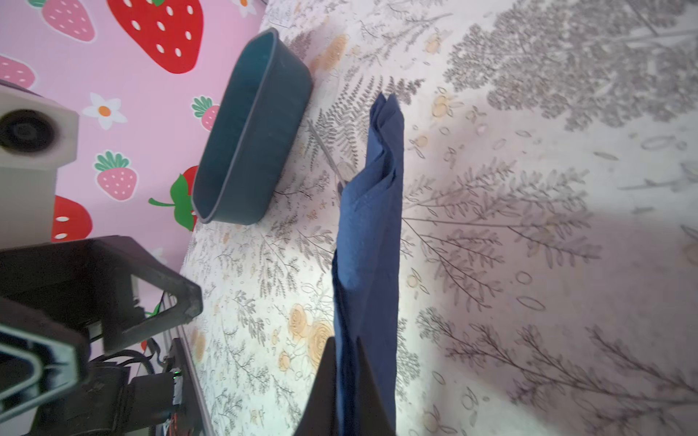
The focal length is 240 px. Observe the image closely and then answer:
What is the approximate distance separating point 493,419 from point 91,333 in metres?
0.236

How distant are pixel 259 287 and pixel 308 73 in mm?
263

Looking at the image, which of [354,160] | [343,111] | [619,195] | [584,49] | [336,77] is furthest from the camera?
[336,77]

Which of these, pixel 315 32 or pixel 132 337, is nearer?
pixel 132 337

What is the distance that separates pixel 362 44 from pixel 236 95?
0.764ft

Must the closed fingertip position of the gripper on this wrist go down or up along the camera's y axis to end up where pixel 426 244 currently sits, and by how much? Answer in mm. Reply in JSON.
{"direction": "up", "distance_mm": 30}

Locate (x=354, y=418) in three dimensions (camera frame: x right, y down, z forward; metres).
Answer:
(0.003, 0.049, 0.062)

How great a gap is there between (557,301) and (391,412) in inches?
3.51

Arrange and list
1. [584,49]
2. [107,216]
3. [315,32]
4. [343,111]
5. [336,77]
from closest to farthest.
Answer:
[584,49]
[343,111]
[336,77]
[315,32]
[107,216]

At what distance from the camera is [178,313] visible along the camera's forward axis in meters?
0.136

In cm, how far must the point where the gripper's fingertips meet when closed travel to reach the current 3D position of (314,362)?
13.8

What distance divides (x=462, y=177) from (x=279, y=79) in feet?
0.761

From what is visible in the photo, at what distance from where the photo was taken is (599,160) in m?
0.114

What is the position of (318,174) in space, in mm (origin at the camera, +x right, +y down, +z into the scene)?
(-29, -40, 272)

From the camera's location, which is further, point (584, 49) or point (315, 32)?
point (315, 32)

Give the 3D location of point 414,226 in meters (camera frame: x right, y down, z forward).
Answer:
(0.050, 0.009, 0.173)

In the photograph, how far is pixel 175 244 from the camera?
61.5cm

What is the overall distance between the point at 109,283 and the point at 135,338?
35mm

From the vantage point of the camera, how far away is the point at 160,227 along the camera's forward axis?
590 millimetres

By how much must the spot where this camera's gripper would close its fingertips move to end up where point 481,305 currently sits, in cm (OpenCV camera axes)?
(7.6, -0.3, 3.9)

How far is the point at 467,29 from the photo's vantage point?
181 mm

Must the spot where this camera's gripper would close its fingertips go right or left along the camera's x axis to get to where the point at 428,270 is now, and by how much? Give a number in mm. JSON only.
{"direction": "right", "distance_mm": 55}

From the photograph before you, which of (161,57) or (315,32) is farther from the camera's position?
(161,57)

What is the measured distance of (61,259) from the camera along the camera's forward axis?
0.452 feet

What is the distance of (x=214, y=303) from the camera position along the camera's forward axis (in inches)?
15.30

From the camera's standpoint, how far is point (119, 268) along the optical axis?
146 millimetres

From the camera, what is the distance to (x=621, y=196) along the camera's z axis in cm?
10.7
